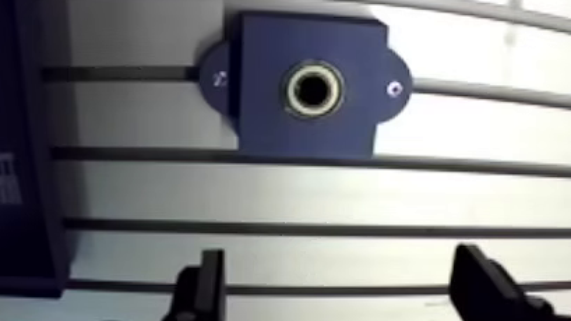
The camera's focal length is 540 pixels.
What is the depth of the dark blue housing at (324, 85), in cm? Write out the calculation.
Actual span ≈ 12.1 cm
Edge pixels: (196, 80), (413, 89)
Apparent span = sqrt((413 - 196)^2 + (89 - 80)^2) = 217 px
Distance from the camera = focal length * actual span / apparent span = 540 * 12.1 / 217 = 30.1 cm
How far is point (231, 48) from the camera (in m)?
0.275
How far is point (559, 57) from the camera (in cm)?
28.5
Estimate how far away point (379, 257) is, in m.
0.355
